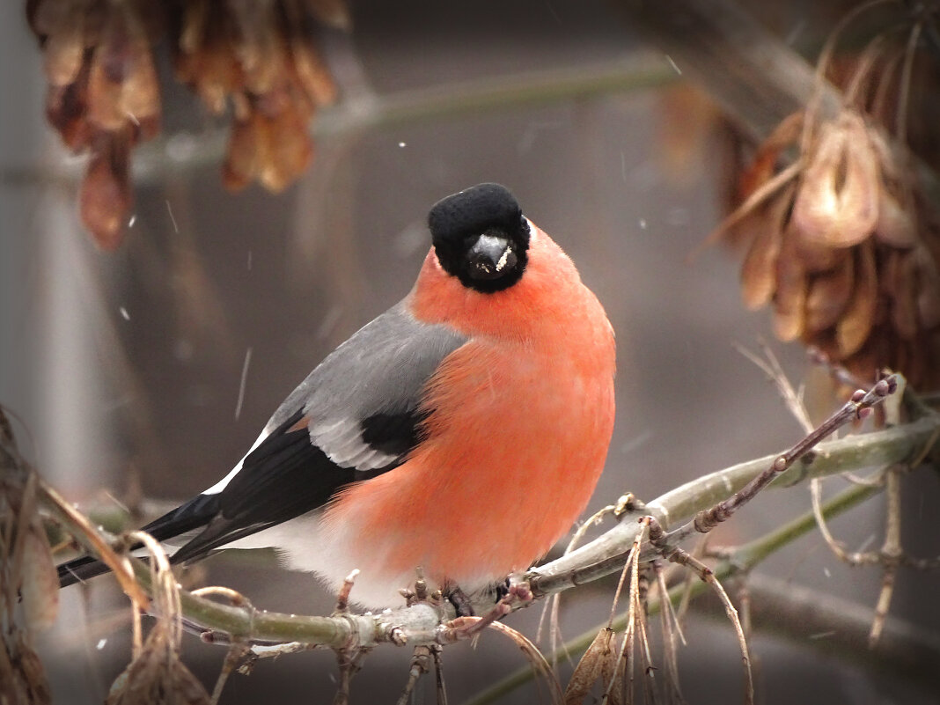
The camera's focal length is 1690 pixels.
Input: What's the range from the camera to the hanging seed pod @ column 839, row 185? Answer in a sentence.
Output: The hanging seed pod @ column 839, row 185 has a depth from the camera of 45.0 cm.
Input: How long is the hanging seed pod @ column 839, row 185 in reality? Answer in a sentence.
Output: Lengthwise, the hanging seed pod @ column 839, row 185 comes in at around 3.6 cm.
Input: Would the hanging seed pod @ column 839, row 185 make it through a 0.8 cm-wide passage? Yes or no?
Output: No
